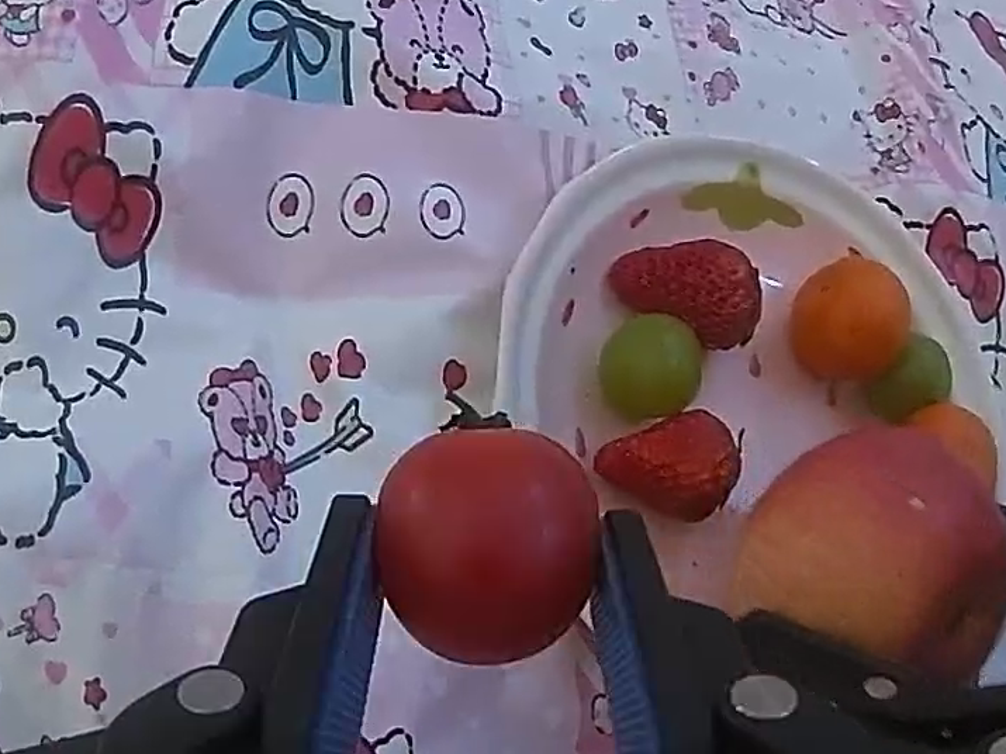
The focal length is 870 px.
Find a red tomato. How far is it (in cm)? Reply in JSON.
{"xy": [484, 563], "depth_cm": 10.4}
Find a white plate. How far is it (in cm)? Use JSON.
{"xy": [546, 253], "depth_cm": 25.7}
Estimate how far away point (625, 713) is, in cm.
8.8
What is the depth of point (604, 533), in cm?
11.2
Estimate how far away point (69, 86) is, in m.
0.220
